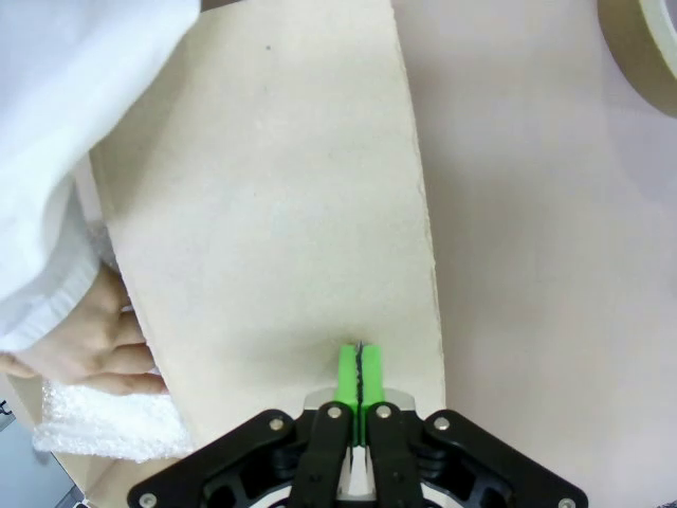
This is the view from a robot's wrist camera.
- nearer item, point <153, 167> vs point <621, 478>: Point <153, 167>.
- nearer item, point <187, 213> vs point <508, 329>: Point <187, 213>.
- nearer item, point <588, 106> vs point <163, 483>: Point <163, 483>.
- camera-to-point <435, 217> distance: 203 mm.
